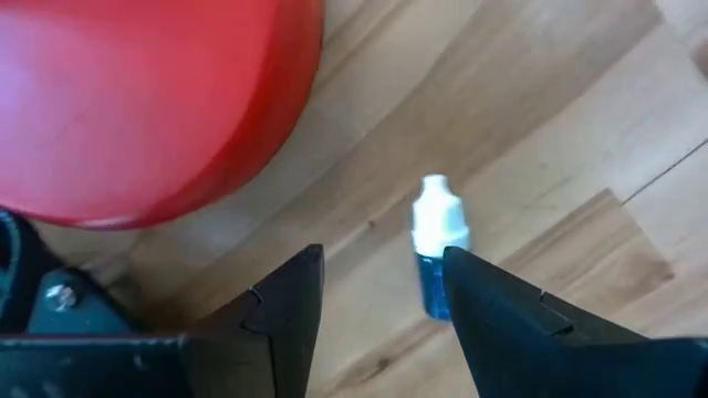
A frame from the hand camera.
(1) How far ahead of the fingertips is the white cap at (x=435, y=245), measured along the gripper's pointing direction? Round it. Use a full sentence.
Solution: The approach-axis offset between the TCP and the white cap at (x=435, y=245) is 2 centimeters.
(2) Camera view: the white cap at (x=435, y=245) left or right of the gripper? Use a full sentence.
Solution: Relative to my fingers, the white cap at (x=435, y=245) is on my right.
